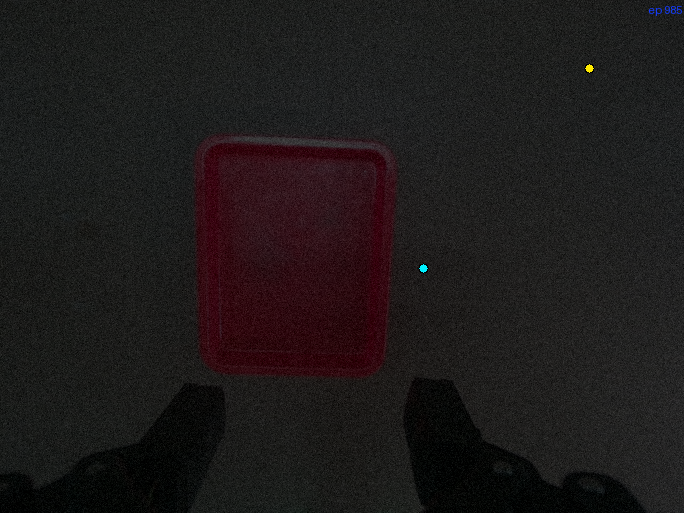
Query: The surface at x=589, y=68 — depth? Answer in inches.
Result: 21.8 inches
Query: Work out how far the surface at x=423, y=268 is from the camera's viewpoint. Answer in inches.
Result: 23.6 inches
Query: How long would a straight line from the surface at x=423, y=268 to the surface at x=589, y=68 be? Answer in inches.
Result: 13.8 inches
